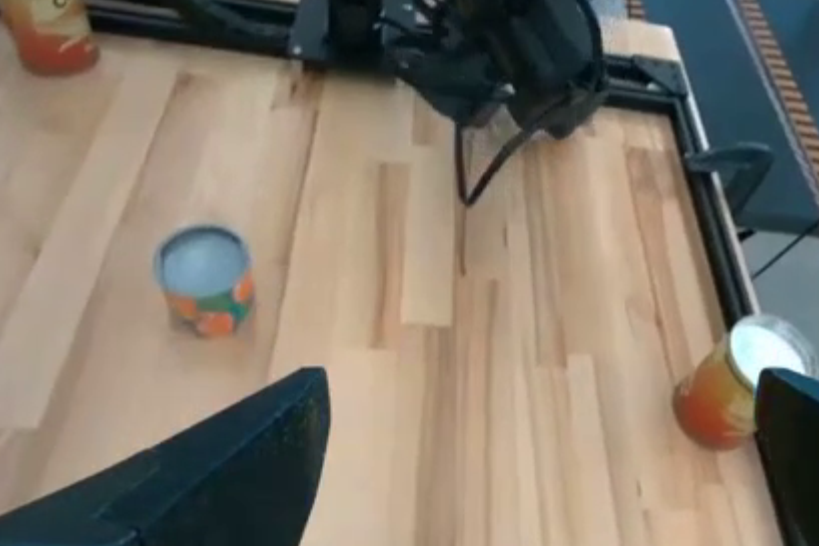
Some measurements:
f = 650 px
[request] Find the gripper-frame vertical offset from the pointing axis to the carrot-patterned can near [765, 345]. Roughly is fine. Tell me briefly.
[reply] Go 16 cm down.
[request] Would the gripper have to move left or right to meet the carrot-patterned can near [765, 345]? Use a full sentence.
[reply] With respect to the fingers, the carrot-patterned can near [765, 345] is located on the right.
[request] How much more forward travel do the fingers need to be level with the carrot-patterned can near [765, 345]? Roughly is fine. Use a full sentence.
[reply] The gripper's remaining advance to be level with the carrot-patterned can near [765, 345] is 33 cm.
